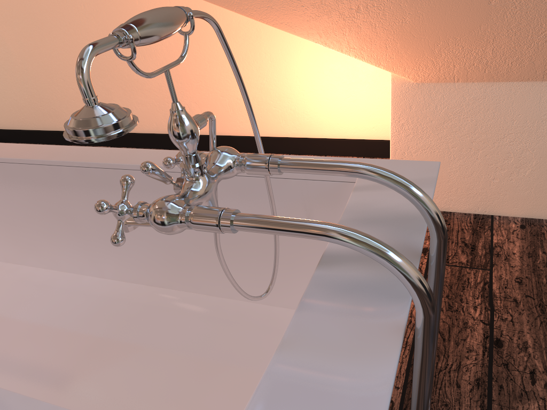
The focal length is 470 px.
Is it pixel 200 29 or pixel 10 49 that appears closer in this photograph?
pixel 200 29

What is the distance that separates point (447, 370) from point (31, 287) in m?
1.22

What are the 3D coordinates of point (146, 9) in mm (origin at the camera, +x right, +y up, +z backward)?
(-683, 1151, -2538)

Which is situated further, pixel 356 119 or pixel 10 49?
pixel 10 49

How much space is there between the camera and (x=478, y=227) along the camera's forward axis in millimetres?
1885

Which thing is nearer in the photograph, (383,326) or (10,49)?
(383,326)

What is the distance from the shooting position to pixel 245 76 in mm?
2560

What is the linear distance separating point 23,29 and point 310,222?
3.09m

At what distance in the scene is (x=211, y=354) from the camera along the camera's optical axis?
109cm

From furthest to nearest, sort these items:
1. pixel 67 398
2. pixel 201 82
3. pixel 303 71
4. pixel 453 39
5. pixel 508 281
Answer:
1. pixel 201 82
2. pixel 303 71
3. pixel 508 281
4. pixel 453 39
5. pixel 67 398

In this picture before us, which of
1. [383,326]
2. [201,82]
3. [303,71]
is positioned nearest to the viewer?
[383,326]

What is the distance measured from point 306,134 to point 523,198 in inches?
46.7

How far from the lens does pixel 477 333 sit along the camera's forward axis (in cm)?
143

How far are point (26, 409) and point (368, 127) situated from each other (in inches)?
87.0

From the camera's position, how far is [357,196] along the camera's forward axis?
859mm

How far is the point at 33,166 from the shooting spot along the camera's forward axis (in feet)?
4.08

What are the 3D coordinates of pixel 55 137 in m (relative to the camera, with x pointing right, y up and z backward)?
(-1.53, 0.61, -3.32)

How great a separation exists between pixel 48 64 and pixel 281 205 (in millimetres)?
2606

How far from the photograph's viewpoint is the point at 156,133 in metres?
3.01

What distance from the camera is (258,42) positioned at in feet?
7.96

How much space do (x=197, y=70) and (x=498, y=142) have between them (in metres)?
1.64

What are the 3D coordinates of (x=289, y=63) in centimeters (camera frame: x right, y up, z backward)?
(8, 83, -243)

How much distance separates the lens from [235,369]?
1.04 metres
